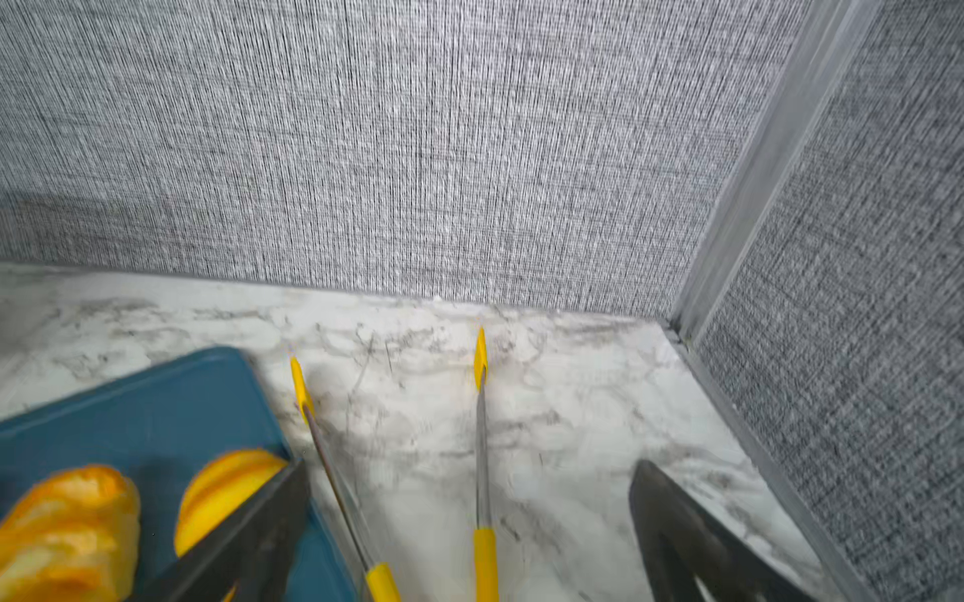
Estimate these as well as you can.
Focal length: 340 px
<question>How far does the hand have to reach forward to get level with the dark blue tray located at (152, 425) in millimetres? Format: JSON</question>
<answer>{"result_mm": 149}</answer>
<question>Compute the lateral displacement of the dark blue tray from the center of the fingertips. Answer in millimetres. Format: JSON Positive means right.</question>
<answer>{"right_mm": -278}</answer>
